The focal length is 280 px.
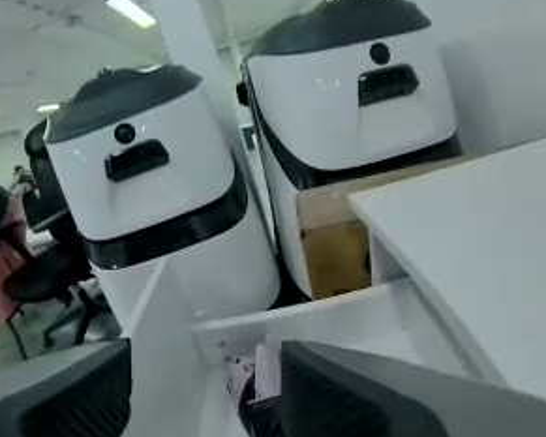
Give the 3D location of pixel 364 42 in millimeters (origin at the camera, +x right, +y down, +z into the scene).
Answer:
(239, -413, 623)

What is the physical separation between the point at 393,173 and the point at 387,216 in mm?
333

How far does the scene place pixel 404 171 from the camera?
0.577 meters

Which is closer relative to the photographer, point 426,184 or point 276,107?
point 426,184

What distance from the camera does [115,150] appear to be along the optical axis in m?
0.631

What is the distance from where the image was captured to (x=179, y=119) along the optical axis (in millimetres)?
681

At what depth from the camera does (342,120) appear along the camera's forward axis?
68.4 centimetres

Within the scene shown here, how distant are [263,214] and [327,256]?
0.493 metres

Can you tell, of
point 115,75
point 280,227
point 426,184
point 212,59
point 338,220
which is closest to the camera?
point 426,184

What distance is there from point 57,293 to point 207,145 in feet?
3.029

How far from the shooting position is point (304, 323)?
0.382 meters

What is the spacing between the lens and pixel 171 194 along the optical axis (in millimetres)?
726

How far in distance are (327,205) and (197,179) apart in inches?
14.75

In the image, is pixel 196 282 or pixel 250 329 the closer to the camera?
pixel 250 329

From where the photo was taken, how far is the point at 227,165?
80.8 cm

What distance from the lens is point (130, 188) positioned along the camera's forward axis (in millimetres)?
686

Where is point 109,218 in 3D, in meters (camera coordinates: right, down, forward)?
(-0.444, 0.005, 0.690)

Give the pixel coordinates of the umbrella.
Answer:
[252, 400]
